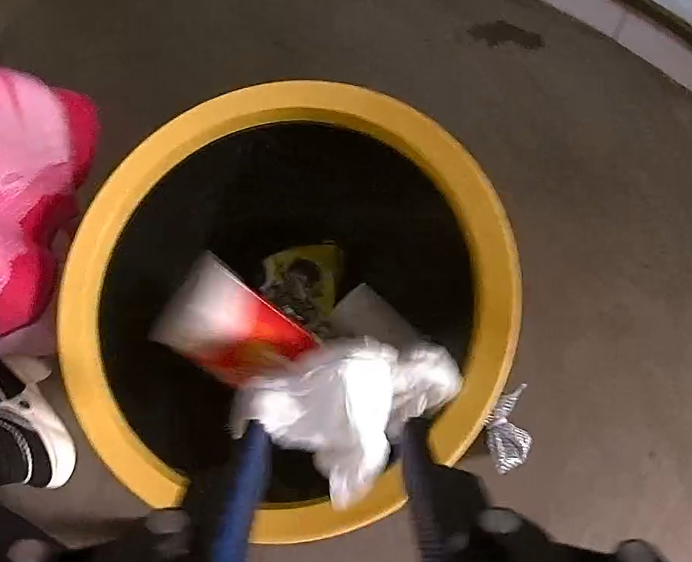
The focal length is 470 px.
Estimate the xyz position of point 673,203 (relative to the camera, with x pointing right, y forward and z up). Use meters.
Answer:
(0.419, 0.495, 0.106)

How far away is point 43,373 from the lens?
0.504 m

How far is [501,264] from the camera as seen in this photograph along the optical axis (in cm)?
23.5

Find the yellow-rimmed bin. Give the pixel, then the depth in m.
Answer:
[496,244], 0.239 m

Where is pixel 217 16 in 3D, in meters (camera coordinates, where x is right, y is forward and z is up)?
(-0.215, 0.697, 0.457)

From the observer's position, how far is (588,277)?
0.490 m

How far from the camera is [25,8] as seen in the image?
2.873ft

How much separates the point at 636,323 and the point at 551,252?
0.132 m

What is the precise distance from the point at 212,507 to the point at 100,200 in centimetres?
26.2

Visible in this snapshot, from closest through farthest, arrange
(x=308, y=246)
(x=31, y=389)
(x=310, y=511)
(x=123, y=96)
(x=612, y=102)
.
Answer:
1. (x=310, y=511)
2. (x=308, y=246)
3. (x=31, y=389)
4. (x=612, y=102)
5. (x=123, y=96)

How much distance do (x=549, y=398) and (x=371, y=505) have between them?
32.7 cm

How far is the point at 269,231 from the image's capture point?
0.415 metres

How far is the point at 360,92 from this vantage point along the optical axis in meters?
0.276

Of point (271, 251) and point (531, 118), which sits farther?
point (531, 118)

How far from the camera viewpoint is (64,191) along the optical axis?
352 mm

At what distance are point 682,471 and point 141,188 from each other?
606 millimetres

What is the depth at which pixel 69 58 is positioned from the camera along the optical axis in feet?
2.456

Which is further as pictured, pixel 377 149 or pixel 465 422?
pixel 377 149
